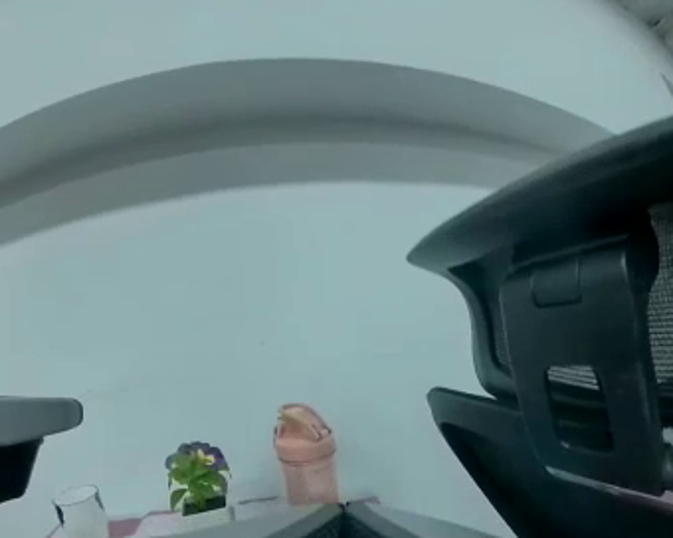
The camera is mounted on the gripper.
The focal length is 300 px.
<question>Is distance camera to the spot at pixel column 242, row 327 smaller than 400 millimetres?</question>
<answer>no</answer>
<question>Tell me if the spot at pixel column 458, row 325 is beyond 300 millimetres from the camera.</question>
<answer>yes</answer>
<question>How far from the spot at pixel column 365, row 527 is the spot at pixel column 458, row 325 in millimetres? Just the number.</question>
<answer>561</answer>
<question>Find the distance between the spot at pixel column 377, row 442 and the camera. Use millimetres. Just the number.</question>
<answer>482</answer>
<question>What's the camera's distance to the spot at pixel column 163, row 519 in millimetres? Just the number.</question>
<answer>352</answer>
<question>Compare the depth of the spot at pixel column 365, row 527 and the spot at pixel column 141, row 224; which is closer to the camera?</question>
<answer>spot at pixel column 365, row 527</answer>
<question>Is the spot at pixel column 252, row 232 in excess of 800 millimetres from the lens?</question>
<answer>no</answer>
